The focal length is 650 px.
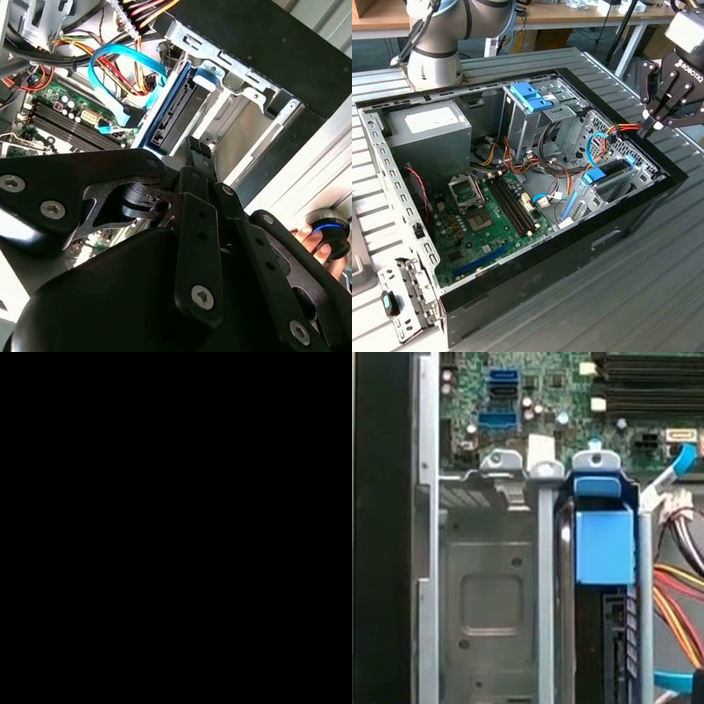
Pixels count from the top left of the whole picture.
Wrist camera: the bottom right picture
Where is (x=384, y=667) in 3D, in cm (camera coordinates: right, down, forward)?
(-4.7, 4.6, 21.6)

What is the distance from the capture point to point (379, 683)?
0.22 m

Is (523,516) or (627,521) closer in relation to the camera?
(627,521)

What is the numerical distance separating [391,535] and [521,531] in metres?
0.18

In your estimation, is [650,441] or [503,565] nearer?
[650,441]

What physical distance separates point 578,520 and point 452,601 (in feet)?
0.57

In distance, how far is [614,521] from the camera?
0.771ft

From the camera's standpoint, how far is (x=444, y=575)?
39.2 centimetres

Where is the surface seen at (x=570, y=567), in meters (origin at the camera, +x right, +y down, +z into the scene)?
(0.016, 0.015, 0.241)

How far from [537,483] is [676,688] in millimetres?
117

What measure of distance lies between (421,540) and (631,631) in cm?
8.3

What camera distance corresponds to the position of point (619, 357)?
37.4 centimetres

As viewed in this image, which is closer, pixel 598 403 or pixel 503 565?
pixel 598 403

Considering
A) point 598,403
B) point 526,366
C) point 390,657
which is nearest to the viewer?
point 390,657

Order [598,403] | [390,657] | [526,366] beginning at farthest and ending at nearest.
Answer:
[526,366], [598,403], [390,657]

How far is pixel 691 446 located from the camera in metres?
0.34

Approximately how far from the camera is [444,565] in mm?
393

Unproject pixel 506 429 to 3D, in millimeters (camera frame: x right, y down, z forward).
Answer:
(-12, -57, 378)

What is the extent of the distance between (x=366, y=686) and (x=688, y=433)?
0.785ft

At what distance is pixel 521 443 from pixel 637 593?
0.536 ft

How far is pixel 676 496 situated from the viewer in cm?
37.5

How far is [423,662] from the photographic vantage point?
22.2 cm

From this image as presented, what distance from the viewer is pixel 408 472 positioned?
0.22 metres
